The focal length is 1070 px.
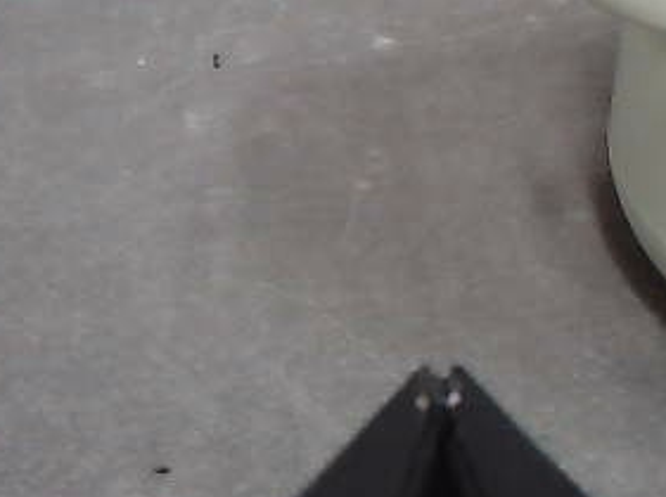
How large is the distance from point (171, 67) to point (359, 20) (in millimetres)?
96

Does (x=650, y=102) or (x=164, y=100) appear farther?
(x=164, y=100)

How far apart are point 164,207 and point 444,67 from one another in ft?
0.501

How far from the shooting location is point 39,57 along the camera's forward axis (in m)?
0.501

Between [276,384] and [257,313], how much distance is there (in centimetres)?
3.4

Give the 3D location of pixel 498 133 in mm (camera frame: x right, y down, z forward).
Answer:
(66, -46, 425)

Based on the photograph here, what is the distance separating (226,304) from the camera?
345 mm

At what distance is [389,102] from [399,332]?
0.493 feet

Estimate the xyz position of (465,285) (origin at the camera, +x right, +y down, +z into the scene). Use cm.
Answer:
(4.3, 1.2, 34.5)

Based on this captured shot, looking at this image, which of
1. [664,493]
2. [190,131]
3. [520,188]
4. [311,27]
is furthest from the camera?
[311,27]

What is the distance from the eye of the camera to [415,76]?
1.536 feet

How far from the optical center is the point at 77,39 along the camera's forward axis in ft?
1.698

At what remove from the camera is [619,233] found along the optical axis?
1.189 feet

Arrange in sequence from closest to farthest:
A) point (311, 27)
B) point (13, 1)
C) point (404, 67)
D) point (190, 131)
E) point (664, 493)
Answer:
point (664, 493) → point (190, 131) → point (404, 67) → point (311, 27) → point (13, 1)

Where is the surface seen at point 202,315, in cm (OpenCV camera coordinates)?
(-4.0, 2.1, 34.0)

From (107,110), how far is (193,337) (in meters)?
0.157

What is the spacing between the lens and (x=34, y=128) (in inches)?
17.51

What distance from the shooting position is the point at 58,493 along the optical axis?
28.6 centimetres

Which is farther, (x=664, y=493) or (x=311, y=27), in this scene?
(x=311, y=27)

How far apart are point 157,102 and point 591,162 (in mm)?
184

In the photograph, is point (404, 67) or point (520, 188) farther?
point (404, 67)

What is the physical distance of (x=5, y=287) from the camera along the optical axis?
1.177ft

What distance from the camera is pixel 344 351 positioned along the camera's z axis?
1.058 feet
